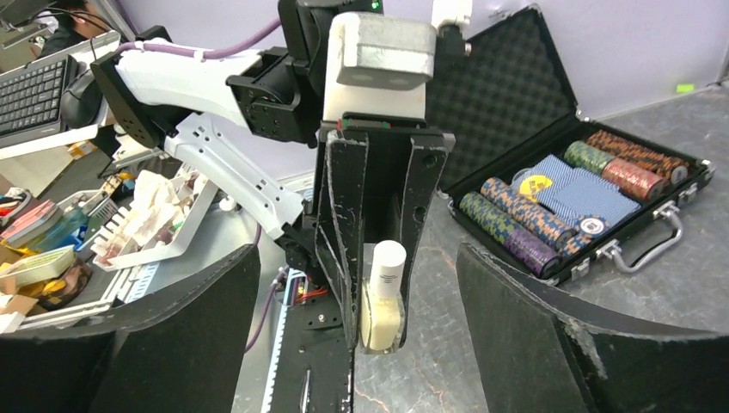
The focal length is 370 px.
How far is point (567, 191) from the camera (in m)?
0.55
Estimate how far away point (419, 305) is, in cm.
53.5
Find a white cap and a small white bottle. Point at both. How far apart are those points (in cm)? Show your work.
White cap: pixel (388, 260), depth ≈ 17.9 cm
Small white bottle: pixel (381, 323), depth ≈ 19.4 cm
Difference across the image ≈ 3.5 cm
Depth difference = 19.4 − 17.9 = 1.5 cm
Total distance = √(difference across the image² + depth difference²) = √(3.5² + 1.5²) = 3.8 cm
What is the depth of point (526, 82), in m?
0.63
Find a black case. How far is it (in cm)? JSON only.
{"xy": [502, 101], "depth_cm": 62.5}
